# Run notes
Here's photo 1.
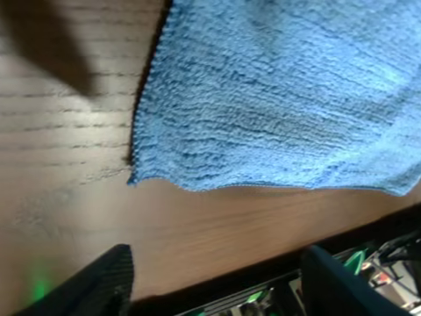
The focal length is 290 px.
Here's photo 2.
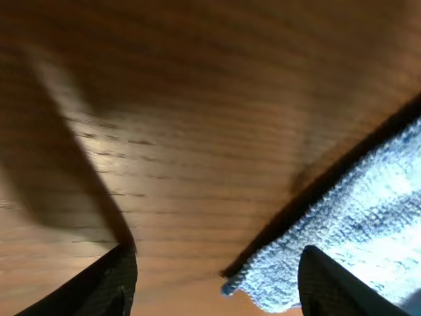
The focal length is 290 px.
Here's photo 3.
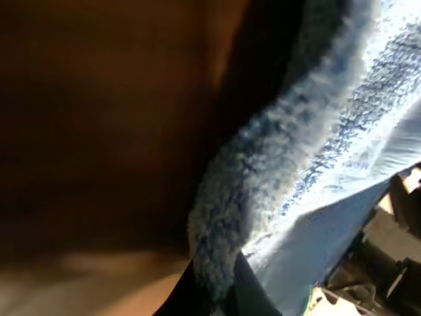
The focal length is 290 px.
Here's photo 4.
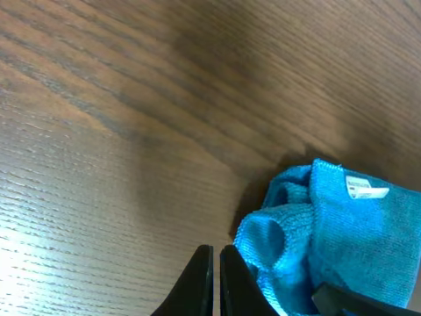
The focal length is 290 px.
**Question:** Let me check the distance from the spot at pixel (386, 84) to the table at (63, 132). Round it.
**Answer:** The real-world distance between the spot at pixel (386, 84) and the table at (63, 132) is approximately 11 inches.

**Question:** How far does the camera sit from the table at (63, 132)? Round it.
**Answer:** The table at (63, 132) has a depth from the camera of 7 inches.

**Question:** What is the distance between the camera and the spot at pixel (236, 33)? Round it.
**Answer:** The scene depth at the spot at pixel (236, 33) is 8 inches.

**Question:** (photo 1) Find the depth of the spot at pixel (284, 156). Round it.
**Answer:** The depth of the spot at pixel (284, 156) is 6 inches.

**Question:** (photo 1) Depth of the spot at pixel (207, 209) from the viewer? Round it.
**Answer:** The estimated depth of the spot at pixel (207, 209) from the camera is 7 inches.

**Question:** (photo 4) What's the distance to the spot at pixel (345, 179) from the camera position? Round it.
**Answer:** From the look of it, the spot at pixel (345, 179) is 8 inches from the camera.

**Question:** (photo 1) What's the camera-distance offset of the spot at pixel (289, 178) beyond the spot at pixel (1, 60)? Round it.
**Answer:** The additional distance from the camera to the spot at pixel (289, 178), beyond the spot at pixel (1, 60), is 4 inches.

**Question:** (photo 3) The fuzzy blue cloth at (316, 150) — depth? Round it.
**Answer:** In camera coordinates, the fuzzy blue cloth at (316, 150) has a depth of 5 inches.

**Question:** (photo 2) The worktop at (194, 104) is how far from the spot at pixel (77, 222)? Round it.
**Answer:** The estimated distance from the worktop at (194, 104) to the spot at pixel (77, 222) is 2 inches.

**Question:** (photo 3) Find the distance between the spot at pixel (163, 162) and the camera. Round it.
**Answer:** Relative to the camera, the spot at pixel (163, 162) sits at a depth of 3 inches.

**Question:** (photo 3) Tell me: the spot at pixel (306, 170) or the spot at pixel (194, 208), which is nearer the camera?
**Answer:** Between the spot at pixel (194, 208) and the spot at pixel (306, 170), the nearer to the camera turns out to be the spot at pixel (194, 208).

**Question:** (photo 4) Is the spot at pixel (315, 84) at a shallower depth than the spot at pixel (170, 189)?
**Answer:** No.

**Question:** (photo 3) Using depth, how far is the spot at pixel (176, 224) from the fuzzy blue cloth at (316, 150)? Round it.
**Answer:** Taking depth into account, the spot at pixel (176, 224) and the fuzzy blue cloth at (316, 150) are 3 inches apart.

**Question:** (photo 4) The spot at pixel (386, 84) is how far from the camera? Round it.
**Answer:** The distance from the camera to the spot at pixel (386, 84) comes out to 10 inches.

